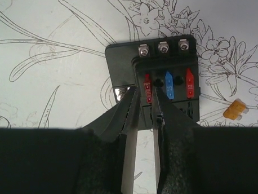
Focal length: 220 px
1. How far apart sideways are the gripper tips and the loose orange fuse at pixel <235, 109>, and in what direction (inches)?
3.3 to the right
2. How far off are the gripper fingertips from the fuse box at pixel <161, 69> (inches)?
1.0
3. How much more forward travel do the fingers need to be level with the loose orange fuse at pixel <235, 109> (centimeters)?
1.6
